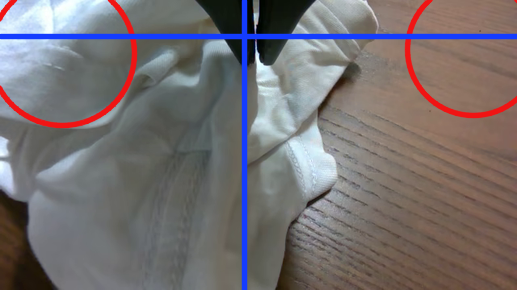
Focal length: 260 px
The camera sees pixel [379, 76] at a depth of 149 mm.
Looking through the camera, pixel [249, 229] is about 92 mm away.
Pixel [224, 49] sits 102 mm from the camera.
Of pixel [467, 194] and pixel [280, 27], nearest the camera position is pixel [280, 27].
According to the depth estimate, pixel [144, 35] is 110 mm from the camera.
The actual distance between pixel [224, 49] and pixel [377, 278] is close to 103 mm.
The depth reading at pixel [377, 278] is 93 mm.
